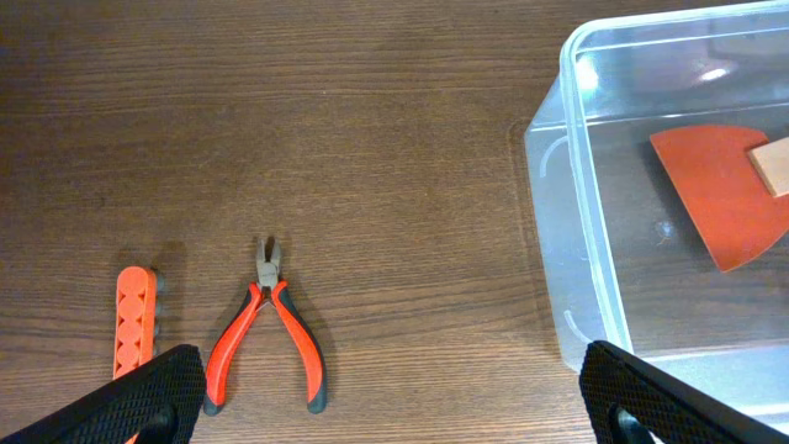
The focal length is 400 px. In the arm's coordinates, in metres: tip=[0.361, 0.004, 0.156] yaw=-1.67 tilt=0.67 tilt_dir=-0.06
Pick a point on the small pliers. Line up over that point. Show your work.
Small pliers: pixel (226, 347)
Where the gripper would land: (400, 330)
Error right in the image ≈ -0.108 m
Error up in the image ≈ -0.012 m
Image right, in the arm's axes = (cos(yaw), sin(yaw)) = (cos(-1.67), sin(-1.67)) = (-0.099, -0.995)
Image up, in the arm's axes = (-sin(yaw), cos(yaw)) = (0.995, -0.099)
Move = error right × image right + error up × image up = -0.108 × (-0.099, -0.995) + (-0.012) × (0.995, -0.099) = (-0.001, 0.109) m
Goal = tip + move = (0.361, 0.004) + (-0.001, 0.109) = (0.360, 0.113) m
Length of the move = √((-0.001)² + 0.109²) = 0.109 m
Lined up before the move (within 0.02 m)? 0.109 ≥ 0.02, so no
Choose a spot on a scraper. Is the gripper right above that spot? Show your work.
Scraper: pixel (727, 167)
Where the gripper would land: (400, 330)
Error right in the image ≈ 0.219 m
Error up in the image ≈ 0.108 m
Image right, in the arm's axes = (cos(yaw), sin(yaw)) = (cos(-1.67), sin(-1.67)) = (-0.099, -0.995)
Image up, in the arm's axes = (-sin(yaw), cos(yaw)) = (0.995, -0.099)
Move = error right × image right + error up × image up = 0.219 × (-0.099, -0.995) + 0.108 × (0.995, -0.099) = (0.086, -0.229) m
Goal = tip + move = (0.361, 0.004) + (0.086, -0.229) = (0.447, -0.225) m
Length of the move = √(0.086² + (-0.229)²) = 0.245 m
Lined up (within 0.02 m)? 0.245 ≥ 0.02, so no
